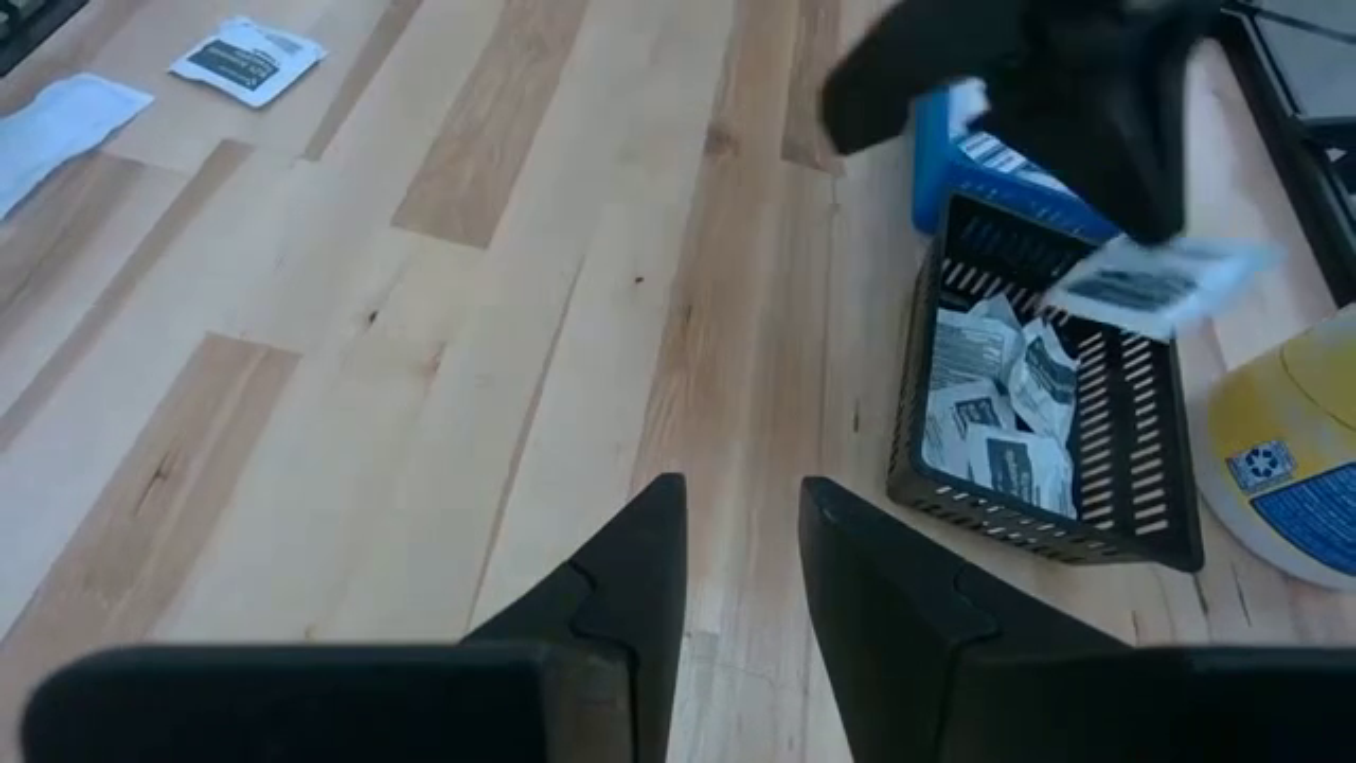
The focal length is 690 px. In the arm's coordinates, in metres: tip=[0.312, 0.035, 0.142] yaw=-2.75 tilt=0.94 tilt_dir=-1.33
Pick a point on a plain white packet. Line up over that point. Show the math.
Plain white packet: pixel (81, 107)
Going straight down, the gripper lands at: (623, 672)
Gap right in the picture ≈ -0.257 m
Gap up in the picture ≈ 0.225 m
Picture right, in the arm's axes = (cos(yaw), sin(yaw)) = (cos(-2.75), sin(-2.75)) = (-0.924, -0.382)
Picture up, in the arm's axes = (-sin(yaw), cos(yaw)) = (0.382, -0.924)
Move = gap right × picture right + gap up × picture up = -0.257 × (-0.924, -0.382) + 0.225 × (0.382, -0.924) = (0.323, -0.110) m
Target = tip + move = (0.312, 0.035) + (0.323, -0.110) = (0.635, -0.075) m
Length of the move = √(0.323² + (-0.110)²) = 0.341 m
Lined up to begin with (within 0.02 m)? 0.341 ≥ 0.02, so no
